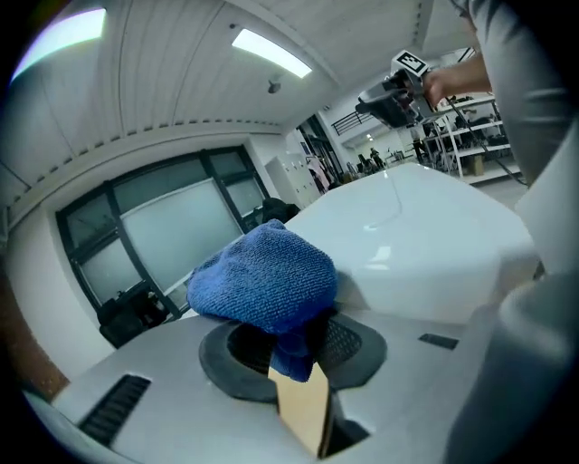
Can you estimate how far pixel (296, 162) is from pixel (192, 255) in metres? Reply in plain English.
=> Somewhere around 2.72 metres.
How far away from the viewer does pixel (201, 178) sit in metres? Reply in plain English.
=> It's about 2.21 metres away.
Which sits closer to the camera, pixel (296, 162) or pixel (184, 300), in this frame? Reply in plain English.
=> It looks like pixel (184, 300) is nearer.
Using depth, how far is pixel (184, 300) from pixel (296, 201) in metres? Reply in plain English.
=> It comes to 2.66 metres.
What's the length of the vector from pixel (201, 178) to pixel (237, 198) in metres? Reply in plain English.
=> Close to 0.79 metres.
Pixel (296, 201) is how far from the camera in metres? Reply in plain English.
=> Somewhere near 2.74 metres.
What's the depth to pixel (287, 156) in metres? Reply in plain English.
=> Estimated at 2.65 metres.
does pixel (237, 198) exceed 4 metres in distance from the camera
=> No.
